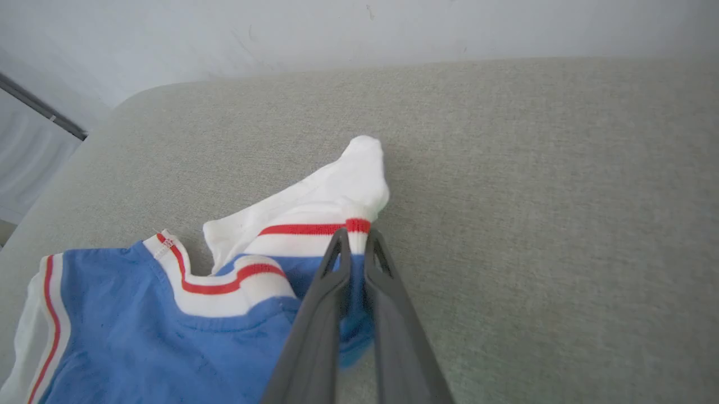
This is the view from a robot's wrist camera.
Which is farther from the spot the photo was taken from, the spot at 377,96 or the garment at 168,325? spot at 377,96
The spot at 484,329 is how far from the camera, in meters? 0.135
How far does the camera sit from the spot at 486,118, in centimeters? 21.1
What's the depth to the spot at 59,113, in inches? 37.9
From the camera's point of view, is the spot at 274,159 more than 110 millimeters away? Yes.
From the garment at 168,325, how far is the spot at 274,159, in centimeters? 14.6
